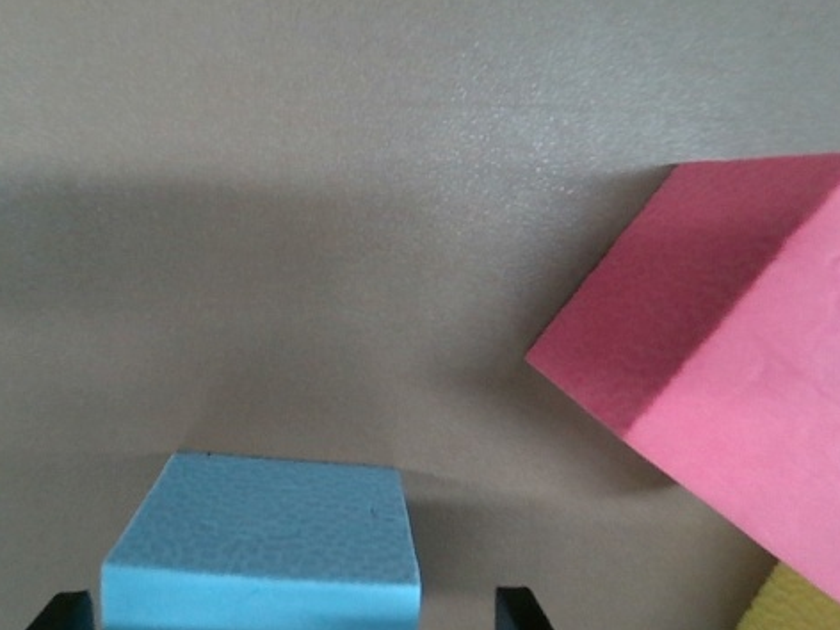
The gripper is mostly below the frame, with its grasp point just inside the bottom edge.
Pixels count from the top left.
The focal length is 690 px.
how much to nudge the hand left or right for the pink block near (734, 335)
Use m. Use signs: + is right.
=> +0.077
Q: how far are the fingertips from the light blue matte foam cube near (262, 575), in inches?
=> 1.6
